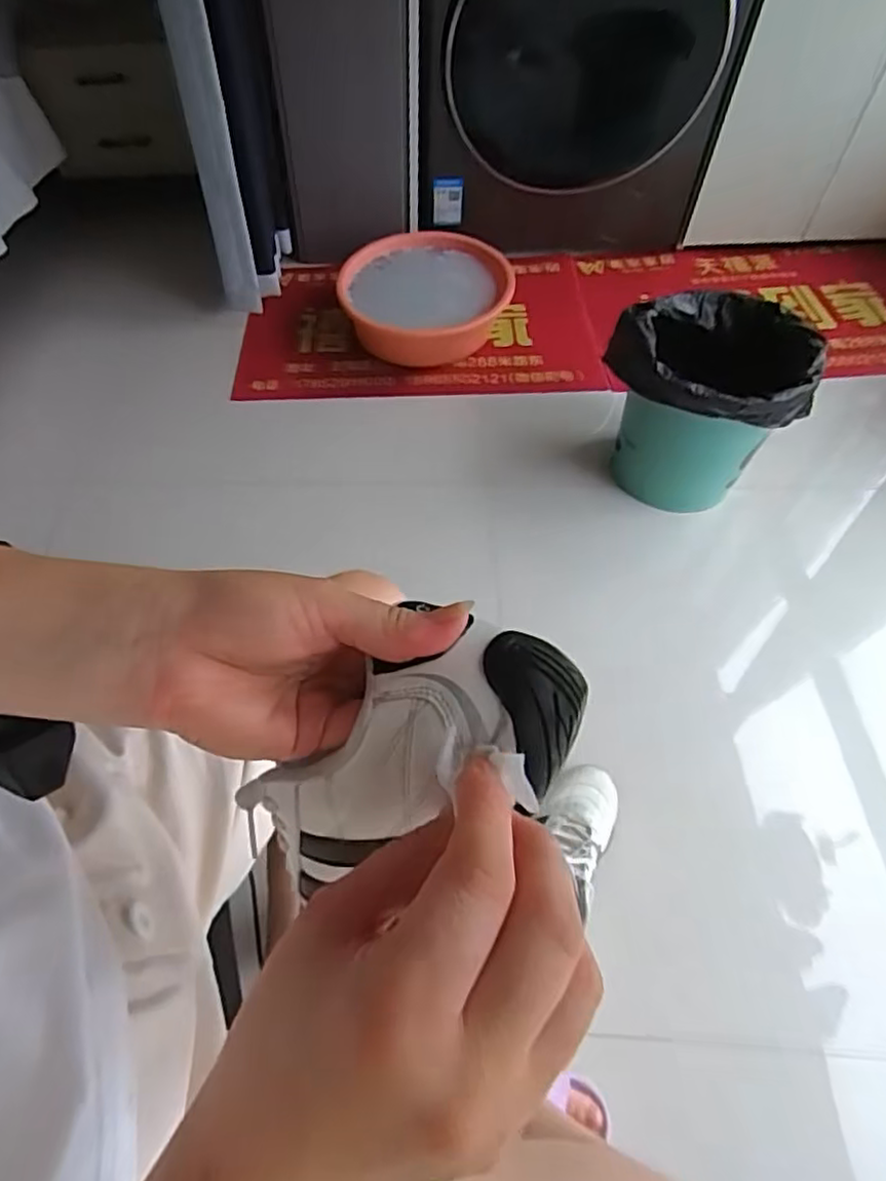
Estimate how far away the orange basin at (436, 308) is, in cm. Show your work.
Opposite edges: (335, 293), (514, 293)
True size ≈ 40.0 cm
Apparent size = 514 − 335 = 179 px
Focal length ≈ 670 px
Distance from the camera = focal length × true size / apparent size = 670 × 40.0 / 179 = 149.7 cm
